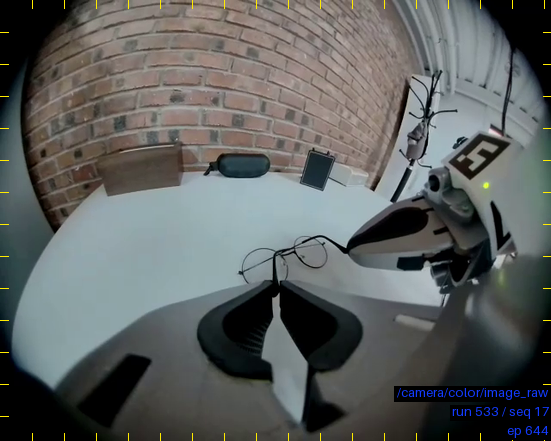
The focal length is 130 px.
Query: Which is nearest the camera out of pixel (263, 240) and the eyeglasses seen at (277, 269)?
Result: eyeglasses seen at (277, 269)
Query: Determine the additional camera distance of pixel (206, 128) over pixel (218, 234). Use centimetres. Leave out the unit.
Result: 13.7
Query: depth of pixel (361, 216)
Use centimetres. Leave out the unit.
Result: 34.0
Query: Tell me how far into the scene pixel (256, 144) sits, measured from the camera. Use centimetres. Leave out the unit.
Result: 43.0
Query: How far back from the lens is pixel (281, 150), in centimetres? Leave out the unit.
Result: 49.2
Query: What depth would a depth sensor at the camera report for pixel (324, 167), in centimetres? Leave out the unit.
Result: 38.9
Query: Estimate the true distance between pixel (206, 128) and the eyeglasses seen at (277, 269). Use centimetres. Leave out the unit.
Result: 42.8
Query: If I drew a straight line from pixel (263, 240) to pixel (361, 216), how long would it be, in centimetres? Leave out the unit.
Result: 30.6
